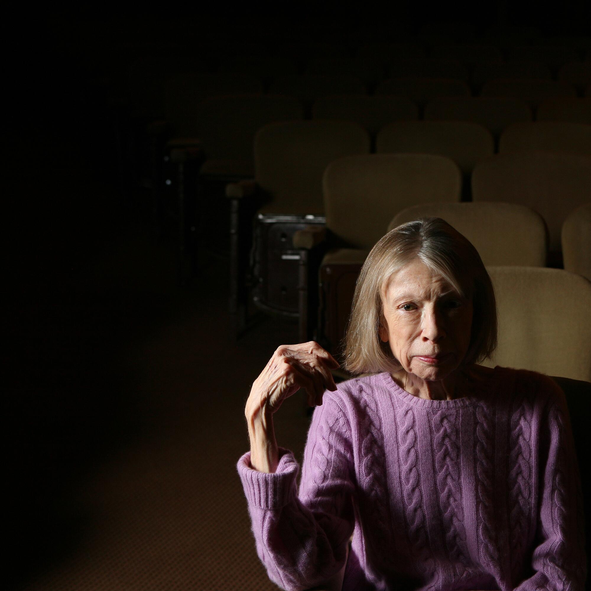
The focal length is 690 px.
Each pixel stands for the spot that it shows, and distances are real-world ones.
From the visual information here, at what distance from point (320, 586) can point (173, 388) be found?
1705mm

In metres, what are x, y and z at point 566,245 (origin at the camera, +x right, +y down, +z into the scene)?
(0.75, -0.14, 1.90)

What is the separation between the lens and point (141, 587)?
1600 millimetres

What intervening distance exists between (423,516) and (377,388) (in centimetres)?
18

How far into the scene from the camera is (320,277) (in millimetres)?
2275

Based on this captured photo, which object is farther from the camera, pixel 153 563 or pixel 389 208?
pixel 389 208

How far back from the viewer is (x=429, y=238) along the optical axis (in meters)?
0.90

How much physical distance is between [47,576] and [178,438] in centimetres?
65

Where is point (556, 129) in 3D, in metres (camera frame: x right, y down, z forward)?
(1.17, -0.74, 3.11)

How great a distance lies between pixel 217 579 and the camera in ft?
5.37

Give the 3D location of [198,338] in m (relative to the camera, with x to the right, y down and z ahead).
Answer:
(-0.41, 0.18, 2.94)

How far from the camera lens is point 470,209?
6.36 ft

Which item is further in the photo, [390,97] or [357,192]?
[390,97]

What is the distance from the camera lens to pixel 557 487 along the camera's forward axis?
914mm

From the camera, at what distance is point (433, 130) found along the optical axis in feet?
10.2

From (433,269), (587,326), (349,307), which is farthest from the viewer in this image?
(349,307)

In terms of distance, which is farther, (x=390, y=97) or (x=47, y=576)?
(x=390, y=97)

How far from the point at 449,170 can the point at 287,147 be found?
0.72 metres

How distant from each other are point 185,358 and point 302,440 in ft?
2.44

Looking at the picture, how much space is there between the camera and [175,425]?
7.47ft

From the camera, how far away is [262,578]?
1.65 m

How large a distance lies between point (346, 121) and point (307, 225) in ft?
1.93

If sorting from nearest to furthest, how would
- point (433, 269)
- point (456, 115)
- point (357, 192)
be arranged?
point (433, 269) → point (357, 192) → point (456, 115)
